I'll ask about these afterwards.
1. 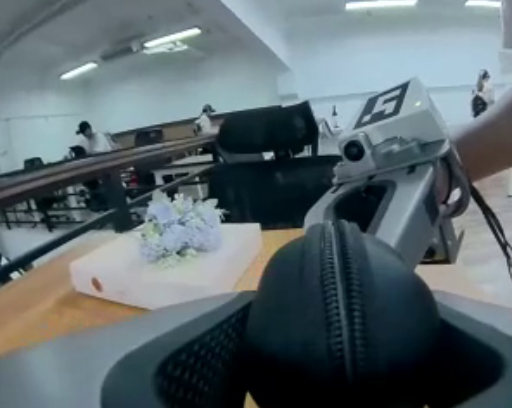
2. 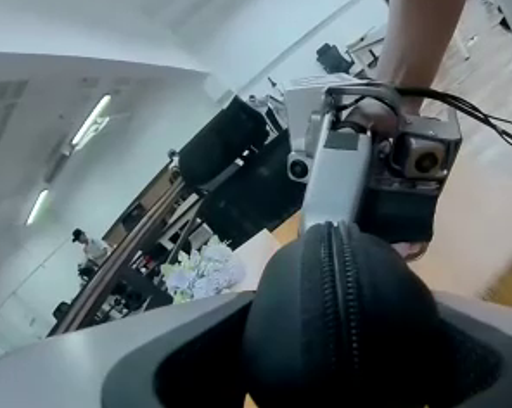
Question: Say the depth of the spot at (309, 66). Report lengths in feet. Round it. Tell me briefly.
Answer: 13 ft.

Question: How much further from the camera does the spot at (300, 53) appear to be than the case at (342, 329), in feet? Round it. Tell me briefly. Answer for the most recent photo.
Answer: That's about 13 ft.

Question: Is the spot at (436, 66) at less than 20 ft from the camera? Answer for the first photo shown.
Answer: Yes

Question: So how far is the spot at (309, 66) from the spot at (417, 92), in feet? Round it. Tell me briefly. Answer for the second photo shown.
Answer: Straight line: 15 ft.

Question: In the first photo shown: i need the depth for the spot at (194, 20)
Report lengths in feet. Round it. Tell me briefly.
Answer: The camera is 13 ft from the spot at (194, 20).

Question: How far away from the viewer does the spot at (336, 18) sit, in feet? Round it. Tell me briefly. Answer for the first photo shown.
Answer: Its depth is about 12 ft.

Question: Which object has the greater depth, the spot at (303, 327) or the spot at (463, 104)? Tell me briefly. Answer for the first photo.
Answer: The spot at (463, 104) is further.

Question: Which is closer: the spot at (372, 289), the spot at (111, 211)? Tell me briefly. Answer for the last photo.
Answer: The spot at (372, 289), by the look of it.

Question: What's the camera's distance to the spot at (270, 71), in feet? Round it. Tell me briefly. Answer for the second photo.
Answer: Approximately 14 ft.

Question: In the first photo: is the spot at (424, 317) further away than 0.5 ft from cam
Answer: No

